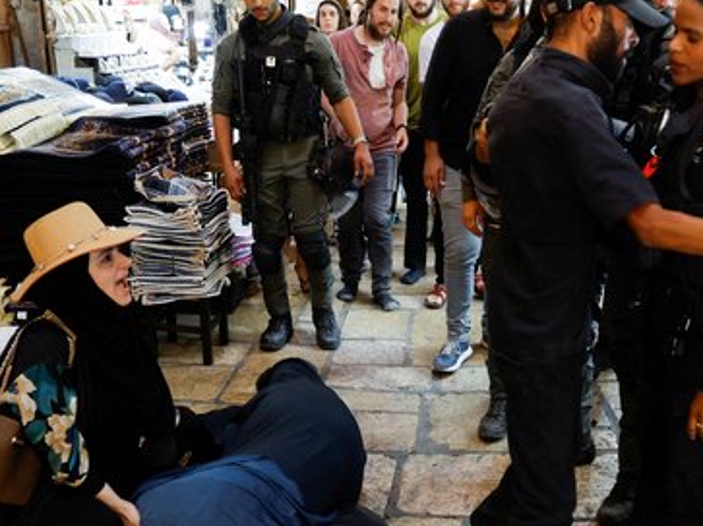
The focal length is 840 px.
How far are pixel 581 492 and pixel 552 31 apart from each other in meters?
1.89

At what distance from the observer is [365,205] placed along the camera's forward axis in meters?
5.12

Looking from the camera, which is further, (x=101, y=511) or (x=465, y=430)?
(x=465, y=430)

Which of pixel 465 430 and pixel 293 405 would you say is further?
pixel 465 430

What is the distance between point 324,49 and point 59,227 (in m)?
2.28

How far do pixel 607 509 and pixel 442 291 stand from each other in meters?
2.61

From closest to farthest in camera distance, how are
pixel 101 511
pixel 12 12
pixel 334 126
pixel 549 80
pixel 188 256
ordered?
pixel 549 80
pixel 101 511
pixel 188 256
pixel 334 126
pixel 12 12

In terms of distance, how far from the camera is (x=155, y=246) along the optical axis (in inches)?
168

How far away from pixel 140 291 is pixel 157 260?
0.18 m

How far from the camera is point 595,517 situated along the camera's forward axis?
2901mm

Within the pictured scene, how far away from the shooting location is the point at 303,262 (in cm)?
493

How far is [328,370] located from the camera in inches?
172

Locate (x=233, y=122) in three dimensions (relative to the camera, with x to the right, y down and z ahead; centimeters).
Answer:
(-60, -72, 446)

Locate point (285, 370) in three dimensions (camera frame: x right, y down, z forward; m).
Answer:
(-0.26, 0.43, 3.35)

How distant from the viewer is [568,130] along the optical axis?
1681 millimetres

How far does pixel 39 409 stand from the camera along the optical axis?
2.29 metres

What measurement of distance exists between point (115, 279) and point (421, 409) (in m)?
1.83

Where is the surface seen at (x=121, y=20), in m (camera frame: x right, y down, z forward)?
(-1.83, -1.94, 7.07)

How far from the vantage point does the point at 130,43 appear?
7027 mm

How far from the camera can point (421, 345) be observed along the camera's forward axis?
465cm

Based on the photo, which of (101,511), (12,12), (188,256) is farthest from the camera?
(12,12)

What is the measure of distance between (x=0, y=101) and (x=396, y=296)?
2479 mm

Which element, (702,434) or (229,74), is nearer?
(702,434)
